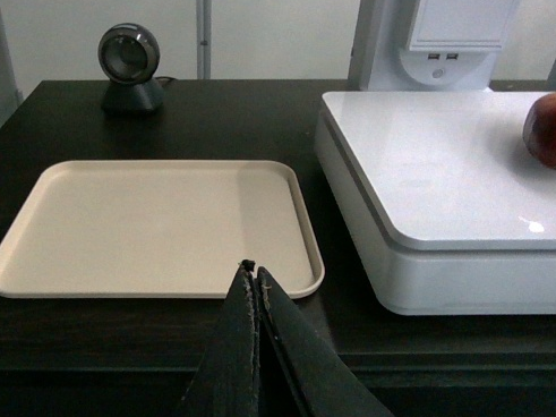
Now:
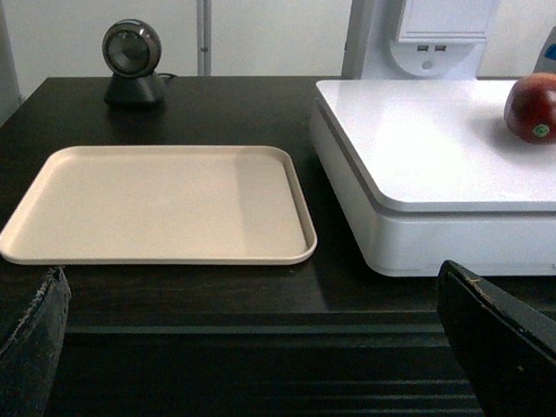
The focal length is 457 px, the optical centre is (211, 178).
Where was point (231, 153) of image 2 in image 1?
[233, 169]
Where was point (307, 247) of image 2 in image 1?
[314, 279]
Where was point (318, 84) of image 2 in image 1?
[324, 96]
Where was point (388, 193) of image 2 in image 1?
[402, 229]
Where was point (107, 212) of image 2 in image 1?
[102, 236]
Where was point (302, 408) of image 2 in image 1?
out of view
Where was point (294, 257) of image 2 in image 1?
[301, 291]
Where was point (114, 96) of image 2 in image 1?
[112, 103]
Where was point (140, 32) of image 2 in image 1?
[138, 37]
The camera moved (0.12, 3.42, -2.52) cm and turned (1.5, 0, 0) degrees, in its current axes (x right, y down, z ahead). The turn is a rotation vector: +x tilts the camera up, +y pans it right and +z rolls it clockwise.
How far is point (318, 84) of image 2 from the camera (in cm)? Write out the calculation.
In image 1: (324, 96)
Lens distortion: small
Without the rotation = (324, 96) rotated by (-1.5, 0, 0) degrees = (324, 108)
Parallax in y = 108 - 84 = 24 px
Pixels from centre = 108 - 178 = -70 px
Depth = (focal length * move down - pixels from centre * move ahead) / parallax = (457 * 3.42 - (-70) * (-2.52)) / 24 = (1562.94 - 176.4) / 24 = 1386.54 / 24 = 57.8 cm
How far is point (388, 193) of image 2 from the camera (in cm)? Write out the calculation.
In image 1: (402, 229)
Lens distortion: small
Without the rotation = (402, 229) rotated by (-1.5, 0, 0) degrees = (403, 241)
Parallax in y = 241 - 193 = 48 px
Pixels from centre = 241 - 178 = 63 px
Depth = (focal length * move down - pixels from centre * move ahead) / parallax = (457 * 3.42 - 63 * (-2.52)) / 48 = (1562.94 - (-158.76)) / 48 = 1721.7 / 48 = 35.9 cm
